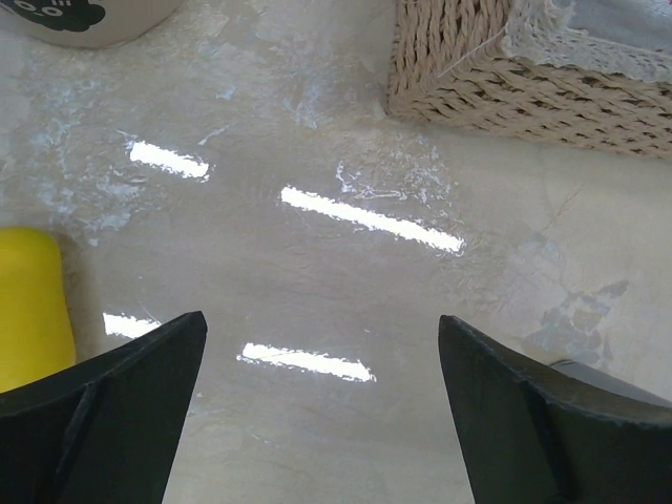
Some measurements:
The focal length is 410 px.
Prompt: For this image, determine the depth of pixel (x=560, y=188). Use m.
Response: ~0.327 metres

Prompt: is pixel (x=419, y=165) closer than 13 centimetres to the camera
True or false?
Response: false

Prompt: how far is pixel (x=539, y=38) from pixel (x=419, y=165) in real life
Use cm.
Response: ~15.2 centimetres

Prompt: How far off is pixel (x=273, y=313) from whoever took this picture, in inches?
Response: ~10.9 inches

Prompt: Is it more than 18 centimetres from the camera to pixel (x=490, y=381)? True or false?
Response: false

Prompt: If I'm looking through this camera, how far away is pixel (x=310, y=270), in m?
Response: ~0.280 metres

